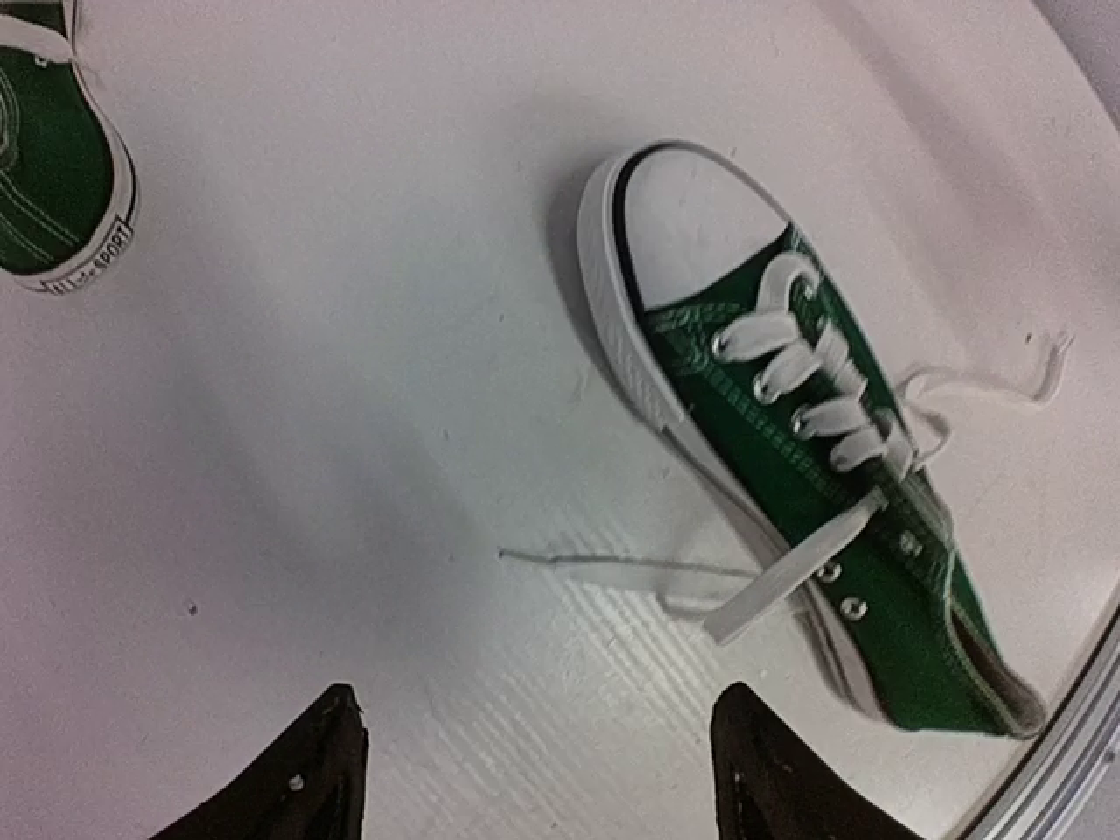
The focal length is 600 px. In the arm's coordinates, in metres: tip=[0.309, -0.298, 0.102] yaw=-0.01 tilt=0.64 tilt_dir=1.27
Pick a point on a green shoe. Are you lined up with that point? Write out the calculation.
Green shoe: at (67, 175)
Going straight down, the gripper lands at: (483, 612)
Gap right in the picture: about -0.148 m
Gap up in the picture: about 0.135 m
Picture right, in the arm's axes = (cos(yaw), sin(yaw)) = (cos(-0.01), sin(-0.01)) = (1.000, -0.010)
Picture up, in the arm's axes = (-sin(yaw), cos(yaw)) = (0.010, 1.000)
Move = gap right * picture right + gap up * picture up = -0.148 * (1.000, -0.010) + 0.135 * (0.010, 1.000) = (-0.147, 0.136) m
Target = tip + move = (0.309, -0.298) + (-0.147, 0.136) = (0.162, -0.162) m
Length of the move = sqrt((-0.147)^2 + 0.136^2) = 0.200 m
Lined up (within 0.02 m)? 0.200 >= 0.02, so no
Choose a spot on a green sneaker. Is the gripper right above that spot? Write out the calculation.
Green sneaker: at (737, 349)
Going straight down, the gripper lands at: (483, 612)
Gap right in the picture: about 0.069 m
Gap up in the picture: about 0.081 m
Picture right, in the arm's axes = (cos(yaw), sin(yaw)) = (cos(-0.01), sin(-0.01)) = (1.000, -0.010)
Picture up, in the arm's axes = (-sin(yaw), cos(yaw)) = (0.010, 1.000)
Move = gap right * picture right + gap up * picture up = 0.069 * (1.000, -0.010) + 0.081 * (0.010, 1.000) = (0.070, 0.080) m
Target = tip + move = (0.309, -0.298) + (0.070, 0.080) = (0.379, -0.218) m
Length of the move = sqrt(0.070^2 + 0.080^2) = 0.106 m
Lined up (within 0.02 m)? 0.106 >= 0.02, so no
